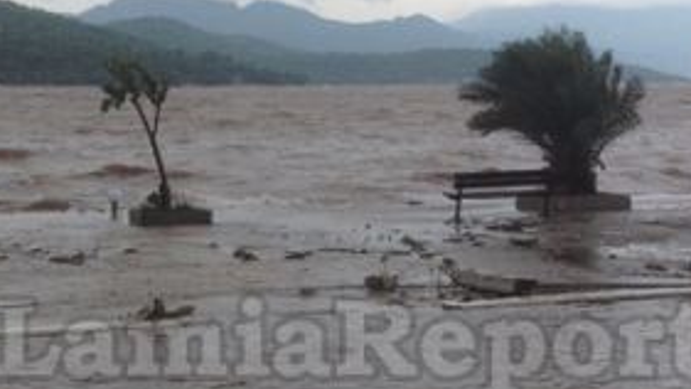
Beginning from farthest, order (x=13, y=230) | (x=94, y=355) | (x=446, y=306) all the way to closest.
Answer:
1. (x=13, y=230)
2. (x=446, y=306)
3. (x=94, y=355)

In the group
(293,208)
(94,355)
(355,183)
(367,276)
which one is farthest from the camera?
(355,183)

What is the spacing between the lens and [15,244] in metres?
23.3

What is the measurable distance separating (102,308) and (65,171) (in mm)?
34751

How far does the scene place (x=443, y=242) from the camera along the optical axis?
73.3 ft

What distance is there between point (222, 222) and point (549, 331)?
1543cm

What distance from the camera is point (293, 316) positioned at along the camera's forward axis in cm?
1387

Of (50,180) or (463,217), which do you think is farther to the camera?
(50,180)

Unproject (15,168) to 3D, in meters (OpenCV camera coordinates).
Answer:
(-10.37, -0.80, 50.02)

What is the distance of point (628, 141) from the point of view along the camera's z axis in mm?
65387

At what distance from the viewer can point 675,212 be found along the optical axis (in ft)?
90.5

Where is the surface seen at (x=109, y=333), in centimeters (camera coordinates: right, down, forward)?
(-191, 112, 1275)

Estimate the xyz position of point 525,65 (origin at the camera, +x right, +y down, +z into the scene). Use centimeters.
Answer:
(321, -230, 2839)

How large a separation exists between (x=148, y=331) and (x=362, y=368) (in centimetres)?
246

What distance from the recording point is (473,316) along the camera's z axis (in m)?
13.4

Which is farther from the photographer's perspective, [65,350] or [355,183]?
[355,183]

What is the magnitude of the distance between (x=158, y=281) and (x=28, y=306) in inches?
101

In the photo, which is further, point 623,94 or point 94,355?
point 623,94

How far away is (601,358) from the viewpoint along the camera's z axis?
1139 cm

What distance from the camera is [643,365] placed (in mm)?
11084

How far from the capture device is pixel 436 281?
1651cm

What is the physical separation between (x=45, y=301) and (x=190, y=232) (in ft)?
30.2

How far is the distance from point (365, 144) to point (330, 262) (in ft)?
148
